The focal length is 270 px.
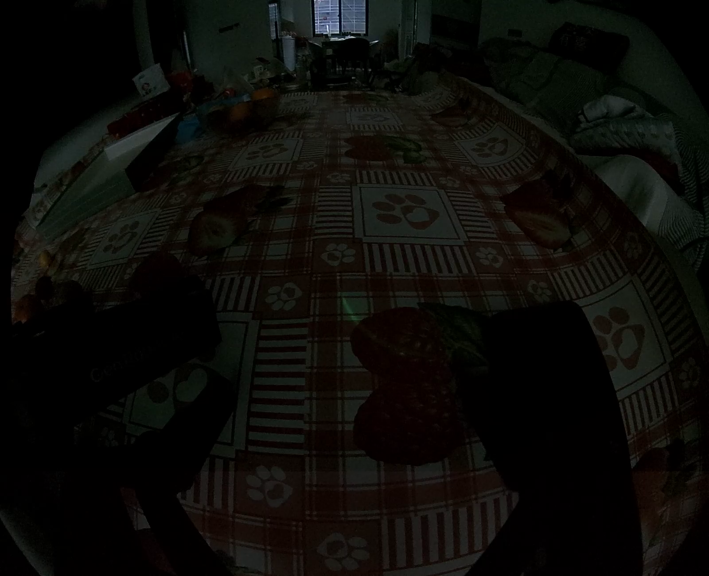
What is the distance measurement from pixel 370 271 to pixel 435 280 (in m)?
0.04

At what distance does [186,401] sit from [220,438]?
26 millimetres

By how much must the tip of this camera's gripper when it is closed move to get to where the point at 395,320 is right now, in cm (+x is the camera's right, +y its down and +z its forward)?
(2.0, -2.3, 0.8)

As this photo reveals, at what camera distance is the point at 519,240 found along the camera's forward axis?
179 millimetres

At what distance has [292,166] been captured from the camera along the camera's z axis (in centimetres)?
24.1

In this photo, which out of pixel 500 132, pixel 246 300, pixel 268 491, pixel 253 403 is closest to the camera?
pixel 268 491

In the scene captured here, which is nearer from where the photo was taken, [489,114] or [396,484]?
[396,484]

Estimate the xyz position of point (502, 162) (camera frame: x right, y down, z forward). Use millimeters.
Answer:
(163, -144, 244)

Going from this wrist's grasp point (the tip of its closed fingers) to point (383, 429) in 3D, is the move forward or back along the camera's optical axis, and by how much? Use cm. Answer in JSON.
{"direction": "back", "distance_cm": 2.4}

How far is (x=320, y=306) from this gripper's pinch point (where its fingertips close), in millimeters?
38

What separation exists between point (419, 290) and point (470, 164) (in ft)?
0.64

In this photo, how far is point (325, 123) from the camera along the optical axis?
329mm

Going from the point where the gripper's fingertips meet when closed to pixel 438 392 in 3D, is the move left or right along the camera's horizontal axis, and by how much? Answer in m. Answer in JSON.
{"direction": "right", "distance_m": 0.037}

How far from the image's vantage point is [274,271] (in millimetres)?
158

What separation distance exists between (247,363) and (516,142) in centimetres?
33.0

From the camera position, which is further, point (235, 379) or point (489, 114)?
point (489, 114)

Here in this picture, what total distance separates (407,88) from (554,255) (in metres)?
2.97

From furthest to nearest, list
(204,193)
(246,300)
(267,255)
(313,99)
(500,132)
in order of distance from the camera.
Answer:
(313,99) → (500,132) → (204,193) → (267,255) → (246,300)

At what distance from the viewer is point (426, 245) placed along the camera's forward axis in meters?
0.17

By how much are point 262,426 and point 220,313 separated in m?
0.07

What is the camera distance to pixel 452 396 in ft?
0.37

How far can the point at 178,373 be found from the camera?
11.7 cm

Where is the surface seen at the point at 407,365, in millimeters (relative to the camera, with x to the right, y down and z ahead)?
(25, 33, 123)

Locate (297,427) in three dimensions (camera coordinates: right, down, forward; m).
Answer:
(-0.024, 0.057, 0.106)

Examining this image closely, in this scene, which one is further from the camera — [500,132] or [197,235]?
[500,132]

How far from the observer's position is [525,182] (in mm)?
216

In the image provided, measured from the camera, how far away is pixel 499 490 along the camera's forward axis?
0.08 metres
